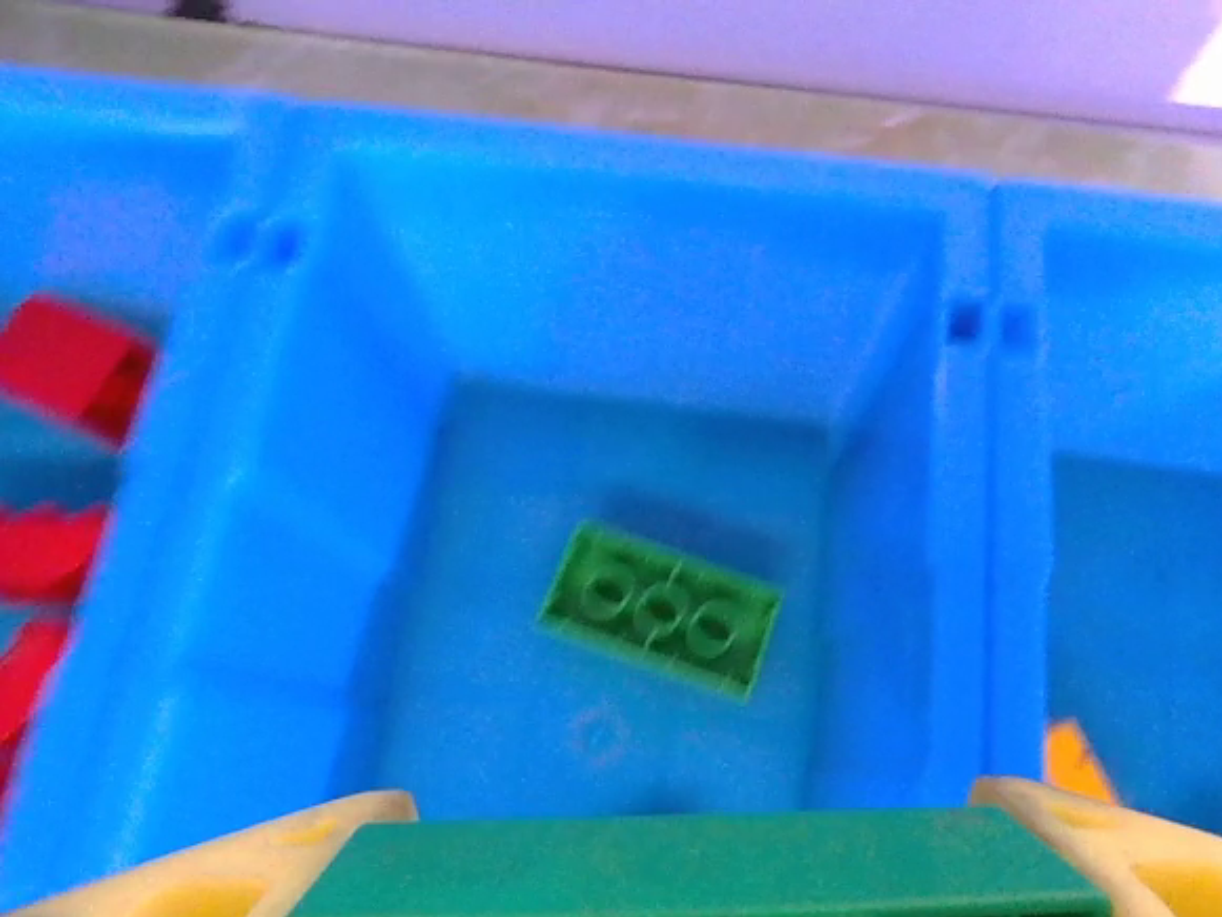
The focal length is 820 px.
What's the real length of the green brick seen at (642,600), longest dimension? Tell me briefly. Looks like 64 millimeters.
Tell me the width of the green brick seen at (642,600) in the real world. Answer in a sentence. My estimate is 33 millimeters.
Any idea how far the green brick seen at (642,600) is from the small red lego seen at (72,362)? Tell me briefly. Estimated: 187 millimeters.
